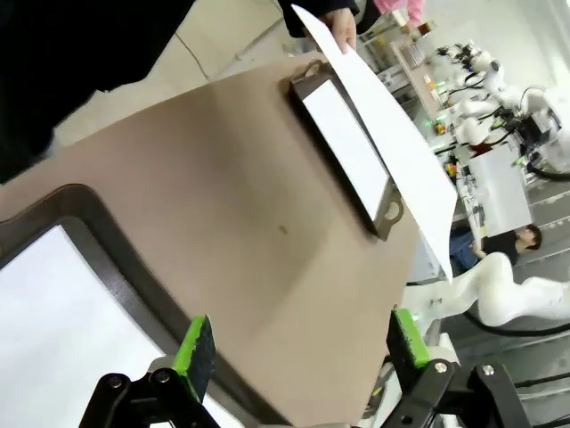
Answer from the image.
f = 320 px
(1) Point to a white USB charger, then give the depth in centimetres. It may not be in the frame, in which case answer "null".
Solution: null
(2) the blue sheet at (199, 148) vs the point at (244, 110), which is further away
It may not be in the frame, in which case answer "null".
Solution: null
